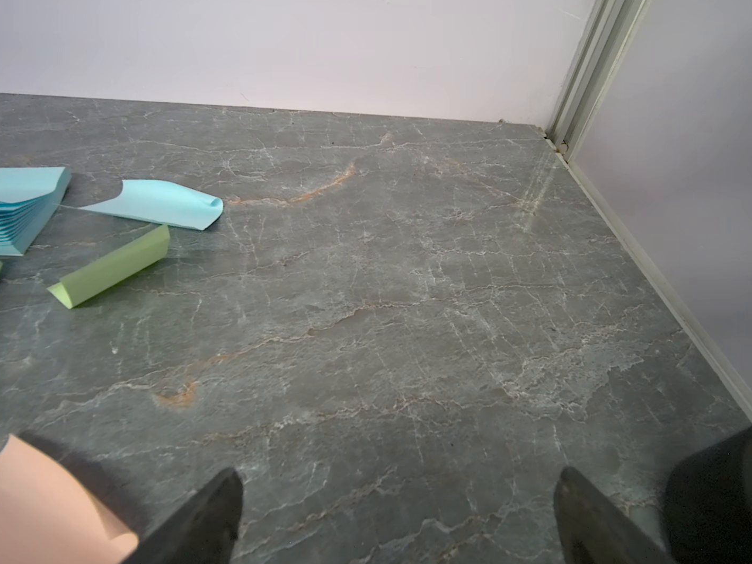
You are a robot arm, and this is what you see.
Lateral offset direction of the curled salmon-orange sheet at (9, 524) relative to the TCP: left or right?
Left.
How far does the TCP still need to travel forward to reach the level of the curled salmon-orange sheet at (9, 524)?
21 mm.
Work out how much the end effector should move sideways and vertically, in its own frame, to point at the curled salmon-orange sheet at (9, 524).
Left by 149 mm / down by 49 mm.
